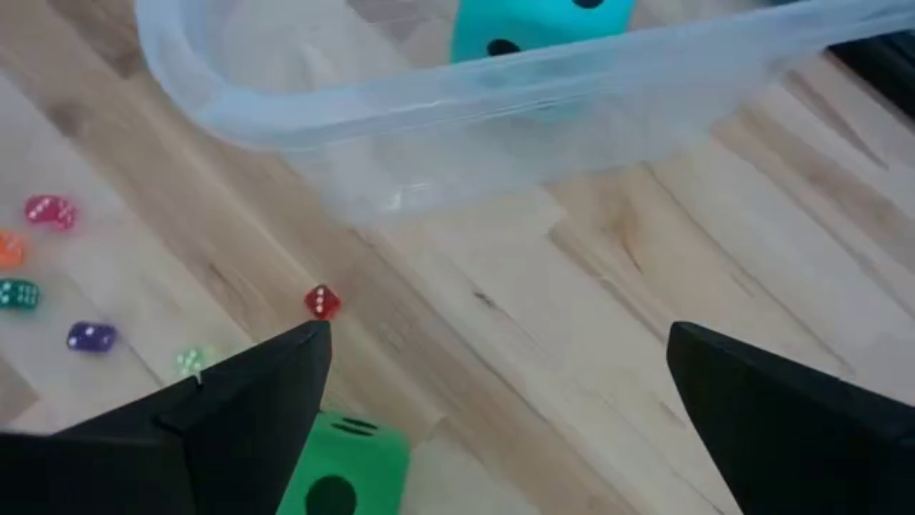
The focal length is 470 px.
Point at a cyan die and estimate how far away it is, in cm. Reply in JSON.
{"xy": [503, 27], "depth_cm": 21.5}
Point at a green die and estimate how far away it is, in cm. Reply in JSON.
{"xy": [20, 293], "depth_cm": 22.3}
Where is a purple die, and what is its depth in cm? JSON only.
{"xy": [93, 336], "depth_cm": 22.0}
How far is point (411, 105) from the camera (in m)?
0.116
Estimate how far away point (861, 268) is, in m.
0.285
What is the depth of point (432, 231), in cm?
26.3
